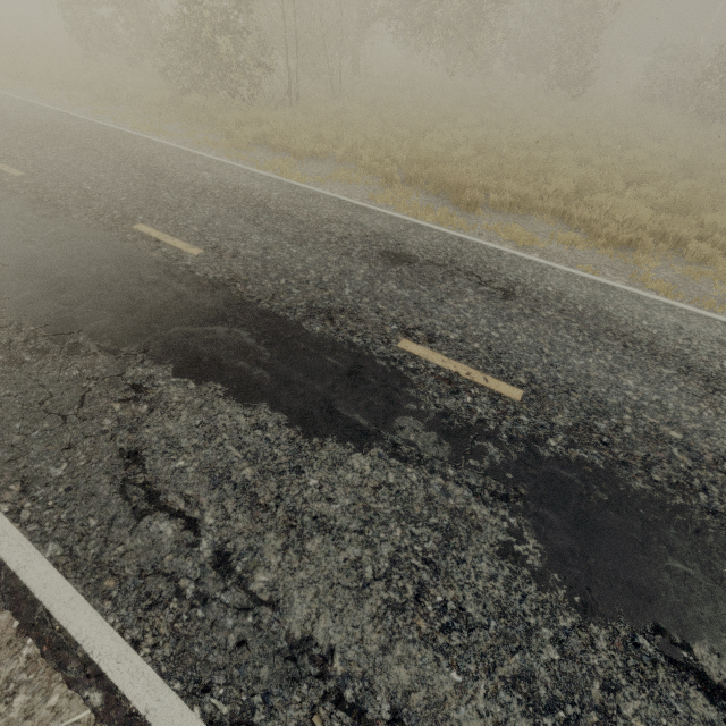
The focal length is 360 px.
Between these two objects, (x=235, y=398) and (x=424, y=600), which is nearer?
(x=424, y=600)

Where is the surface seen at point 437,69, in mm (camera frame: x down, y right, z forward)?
(-19072, 4833, 23609)

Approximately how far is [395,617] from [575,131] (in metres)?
16.6

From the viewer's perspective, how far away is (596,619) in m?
2.56

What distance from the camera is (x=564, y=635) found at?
2.49 metres

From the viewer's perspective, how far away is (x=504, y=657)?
239 centimetres

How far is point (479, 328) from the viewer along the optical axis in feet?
15.7

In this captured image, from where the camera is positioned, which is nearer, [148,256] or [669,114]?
[148,256]

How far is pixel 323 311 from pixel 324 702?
377 cm

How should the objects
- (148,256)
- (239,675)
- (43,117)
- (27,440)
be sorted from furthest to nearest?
1. (43,117)
2. (148,256)
3. (27,440)
4. (239,675)

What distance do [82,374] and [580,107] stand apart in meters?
22.7

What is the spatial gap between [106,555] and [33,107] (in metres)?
14.9

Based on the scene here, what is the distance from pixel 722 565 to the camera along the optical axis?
2861mm

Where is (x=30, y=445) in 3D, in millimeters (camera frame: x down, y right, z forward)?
(737, -2984, 3254)

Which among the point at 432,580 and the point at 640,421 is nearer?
the point at 432,580

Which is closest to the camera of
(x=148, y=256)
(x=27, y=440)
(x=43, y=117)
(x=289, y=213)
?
(x=27, y=440)

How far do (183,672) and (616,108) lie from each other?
81.0 ft

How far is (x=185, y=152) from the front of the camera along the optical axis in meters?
9.18

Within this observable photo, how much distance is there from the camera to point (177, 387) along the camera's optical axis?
3766mm

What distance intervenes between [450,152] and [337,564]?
1145 cm

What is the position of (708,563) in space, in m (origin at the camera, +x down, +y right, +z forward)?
(1.58, 2.73, 2.87)

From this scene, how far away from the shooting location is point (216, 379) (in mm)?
3863

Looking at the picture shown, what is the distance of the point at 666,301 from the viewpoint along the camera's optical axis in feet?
19.1
